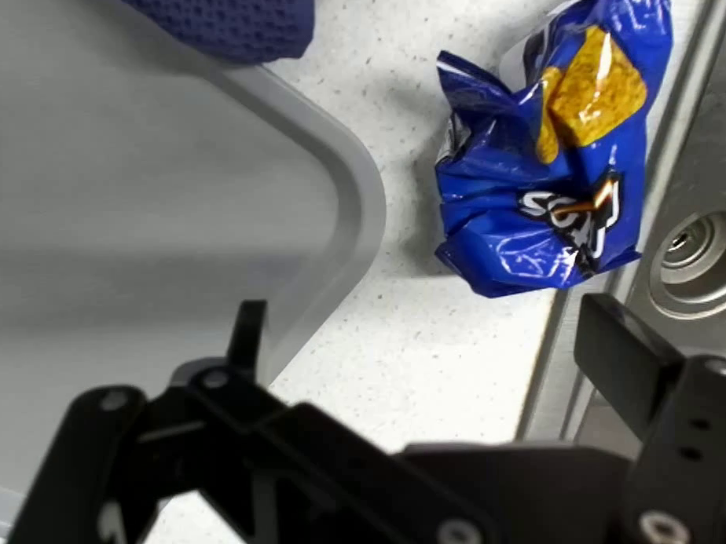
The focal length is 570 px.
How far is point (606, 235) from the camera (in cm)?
23.6
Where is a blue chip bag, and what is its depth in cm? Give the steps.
Pixel: (544, 168)
Endpoints: (554, 12), (554, 288)
Span in pixels = 288 - 12 = 276 px
Physical span ~ 11.2 cm
Distance from the camera = focal length * physical span / span in pixels = 570 * 11.2 / 276 = 23.1 cm
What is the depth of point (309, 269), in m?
0.293
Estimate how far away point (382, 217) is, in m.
0.267
